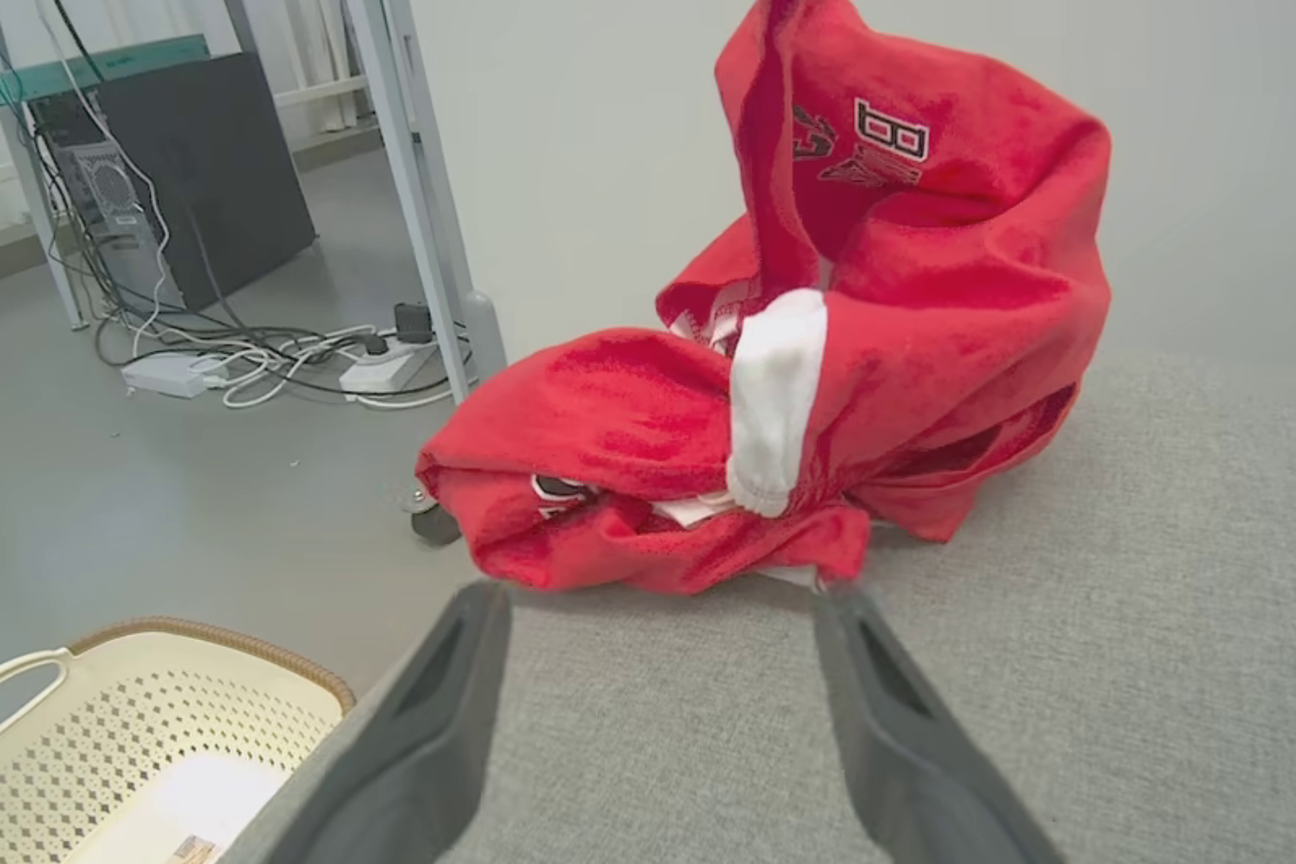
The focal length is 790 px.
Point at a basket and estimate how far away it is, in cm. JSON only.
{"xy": [129, 799], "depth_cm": 64.9}
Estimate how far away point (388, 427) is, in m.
1.290
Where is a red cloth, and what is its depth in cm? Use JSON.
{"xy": [923, 166], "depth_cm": 25.2}
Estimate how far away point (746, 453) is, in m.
0.216
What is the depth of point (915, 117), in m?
0.243
